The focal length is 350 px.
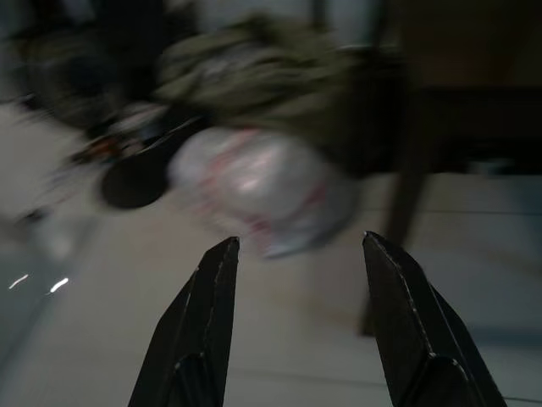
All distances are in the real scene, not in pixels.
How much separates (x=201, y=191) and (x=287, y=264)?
1.147 feet

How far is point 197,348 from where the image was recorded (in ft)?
0.224

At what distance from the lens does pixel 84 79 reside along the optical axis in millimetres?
1041

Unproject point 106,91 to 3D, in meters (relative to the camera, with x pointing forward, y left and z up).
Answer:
(1.078, 0.528, 0.338)

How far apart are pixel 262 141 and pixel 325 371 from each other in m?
0.634

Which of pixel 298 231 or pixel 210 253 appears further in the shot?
pixel 298 231

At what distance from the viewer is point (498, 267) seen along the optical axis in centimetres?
87.9

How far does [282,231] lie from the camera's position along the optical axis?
1.074 meters

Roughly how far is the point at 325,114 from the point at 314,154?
4.98 inches

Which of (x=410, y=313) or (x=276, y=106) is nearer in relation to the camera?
(x=410, y=313)

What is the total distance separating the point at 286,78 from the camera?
96.8 centimetres

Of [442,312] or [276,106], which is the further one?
[276,106]

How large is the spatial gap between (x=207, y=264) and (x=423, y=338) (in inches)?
2.12

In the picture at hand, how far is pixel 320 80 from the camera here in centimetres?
95.7

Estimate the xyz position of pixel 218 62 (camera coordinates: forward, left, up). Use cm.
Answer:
(108.5, 18.0, 43.2)

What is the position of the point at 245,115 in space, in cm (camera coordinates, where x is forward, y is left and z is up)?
(105.8, 9.2, 25.8)

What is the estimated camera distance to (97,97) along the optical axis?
1075 mm

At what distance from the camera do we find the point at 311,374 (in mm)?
834

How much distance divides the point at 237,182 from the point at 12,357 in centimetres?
78.3

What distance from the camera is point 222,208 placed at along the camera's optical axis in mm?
1075

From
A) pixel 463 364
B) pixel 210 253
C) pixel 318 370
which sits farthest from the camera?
pixel 318 370

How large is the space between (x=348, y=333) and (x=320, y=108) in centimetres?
60.6

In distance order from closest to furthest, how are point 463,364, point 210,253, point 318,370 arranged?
1. point 463,364
2. point 210,253
3. point 318,370
